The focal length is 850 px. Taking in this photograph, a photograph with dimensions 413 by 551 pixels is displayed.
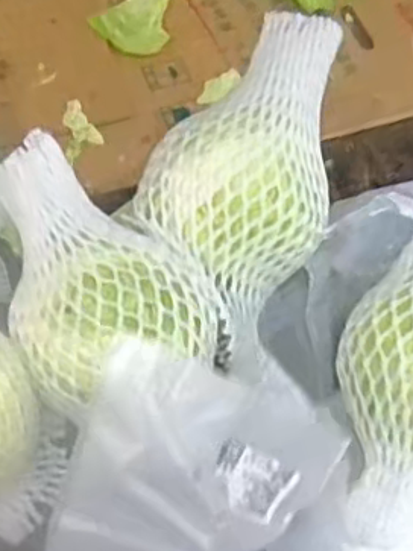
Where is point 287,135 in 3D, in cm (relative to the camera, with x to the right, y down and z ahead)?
(5.8, -9.9, 63.5)

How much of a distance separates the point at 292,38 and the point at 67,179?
20.4 cm

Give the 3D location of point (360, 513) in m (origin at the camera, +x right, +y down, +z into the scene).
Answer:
(0.105, 0.162, 0.568)

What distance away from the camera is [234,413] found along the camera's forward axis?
50.1cm

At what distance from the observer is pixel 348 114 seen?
822 mm

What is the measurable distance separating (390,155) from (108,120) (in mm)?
260

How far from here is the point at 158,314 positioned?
559 millimetres

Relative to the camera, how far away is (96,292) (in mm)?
551

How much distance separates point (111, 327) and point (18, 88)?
13.19 inches

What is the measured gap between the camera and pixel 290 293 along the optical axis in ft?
2.296

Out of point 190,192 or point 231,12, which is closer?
point 190,192

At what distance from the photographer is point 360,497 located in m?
0.574

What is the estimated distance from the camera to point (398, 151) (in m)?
0.811

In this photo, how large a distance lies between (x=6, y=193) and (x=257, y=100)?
196 millimetres

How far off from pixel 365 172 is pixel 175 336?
1.024ft

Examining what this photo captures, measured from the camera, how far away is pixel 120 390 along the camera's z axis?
453 millimetres

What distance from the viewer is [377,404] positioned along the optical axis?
577 mm

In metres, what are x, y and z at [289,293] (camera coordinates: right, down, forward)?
(0.067, 0.016, 0.700)

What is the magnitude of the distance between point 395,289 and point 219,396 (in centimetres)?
18.1
